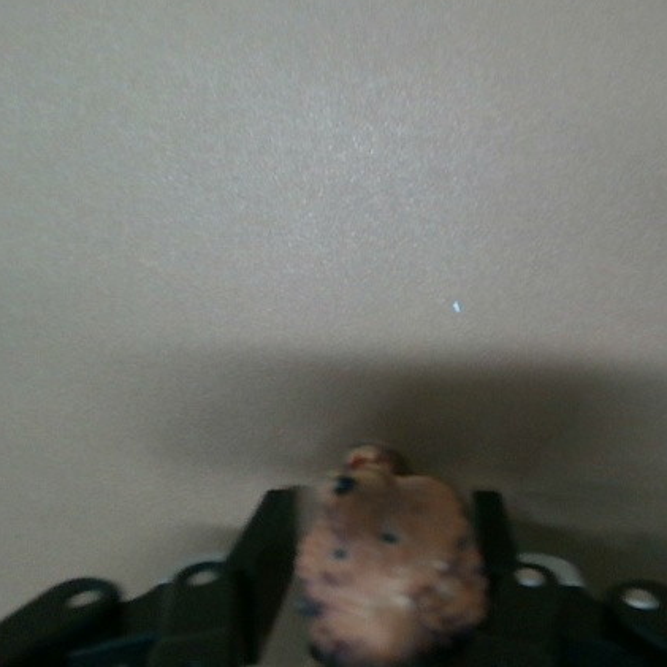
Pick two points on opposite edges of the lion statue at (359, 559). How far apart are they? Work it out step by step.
Actual span ≈ 3.3 cm
Endpoints: (295, 573), (476, 536)
Span in pixels = √((476 − 295)² + (573 − 536)²) = 185 px
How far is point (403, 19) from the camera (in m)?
0.162
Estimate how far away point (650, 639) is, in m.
0.097
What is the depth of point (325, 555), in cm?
10.7
